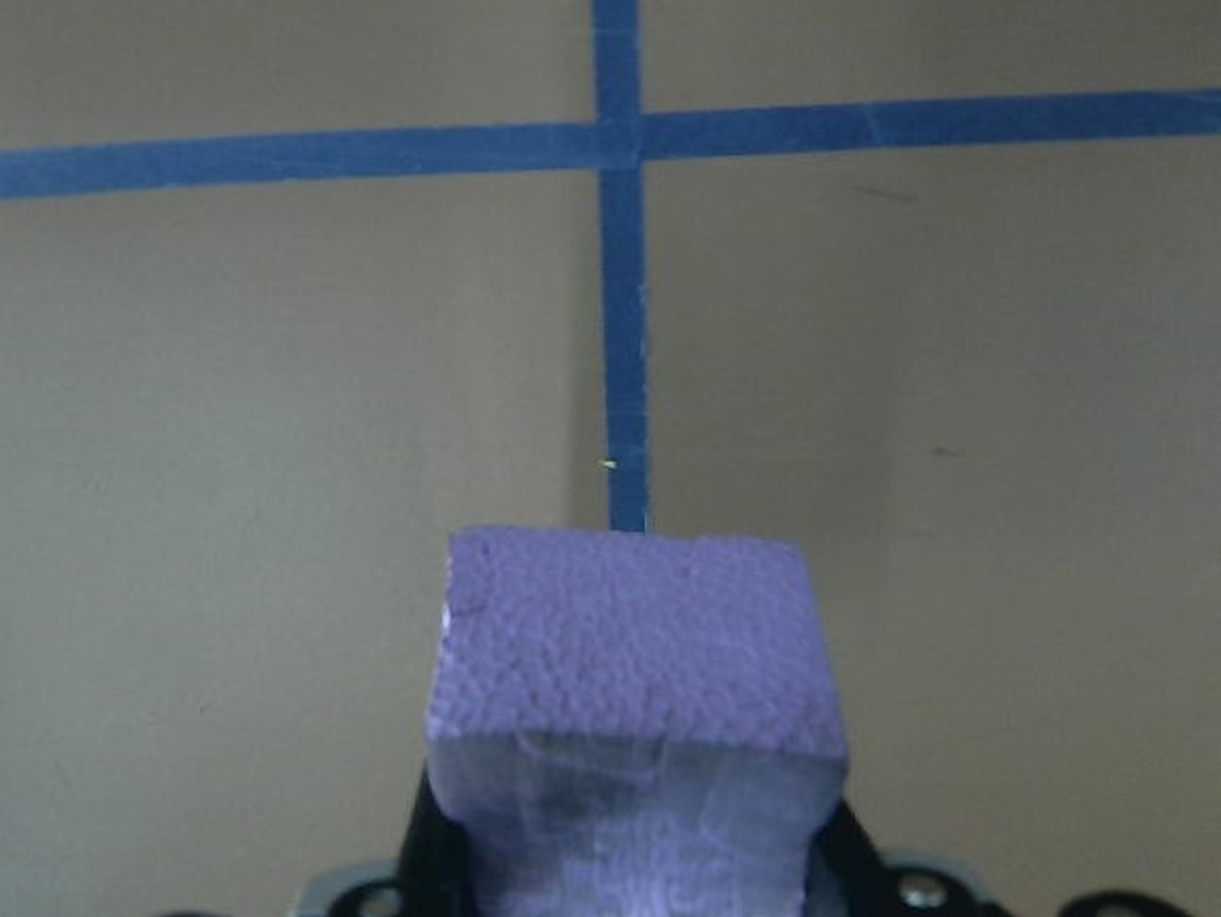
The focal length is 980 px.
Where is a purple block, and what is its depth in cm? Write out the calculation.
Location: (637, 747)
Endpoints: (428, 738), (843, 738)
Span in pixels = 843 - 428 = 415 px
Physical span ≈ 5.2 cm
Distance from the camera = focal length × physical span / span in pixels = 980 × 5.2 / 415 = 12.3 cm
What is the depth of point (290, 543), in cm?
24.1
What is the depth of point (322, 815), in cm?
26.5
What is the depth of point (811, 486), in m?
0.240
